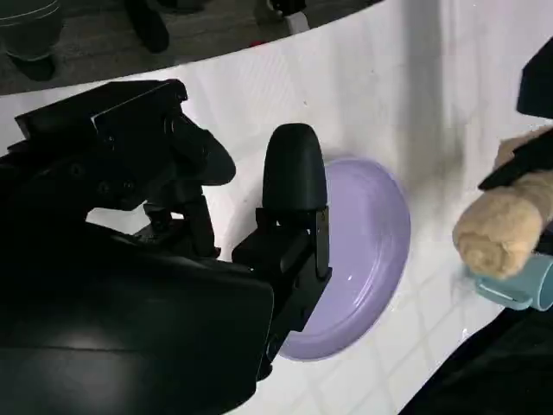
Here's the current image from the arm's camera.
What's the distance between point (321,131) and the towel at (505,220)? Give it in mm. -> ~166 millimetres.
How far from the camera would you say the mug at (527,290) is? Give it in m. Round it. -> ~0.42 metres.
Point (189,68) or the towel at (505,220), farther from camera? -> The towel at (505,220).
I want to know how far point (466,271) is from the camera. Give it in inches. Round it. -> ~19 inches.
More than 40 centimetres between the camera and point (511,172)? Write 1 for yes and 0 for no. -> 0
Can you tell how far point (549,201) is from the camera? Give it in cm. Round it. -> ~27 centimetres.
